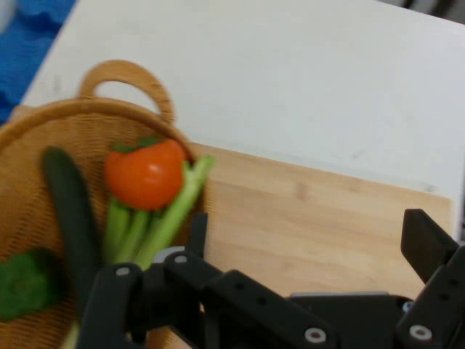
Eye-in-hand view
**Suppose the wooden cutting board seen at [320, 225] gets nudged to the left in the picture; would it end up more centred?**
yes

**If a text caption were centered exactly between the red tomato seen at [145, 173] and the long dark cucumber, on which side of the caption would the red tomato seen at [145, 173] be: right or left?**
right

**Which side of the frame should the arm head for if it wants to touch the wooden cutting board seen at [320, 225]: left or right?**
right

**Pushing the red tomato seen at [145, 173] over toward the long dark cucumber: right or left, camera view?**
left

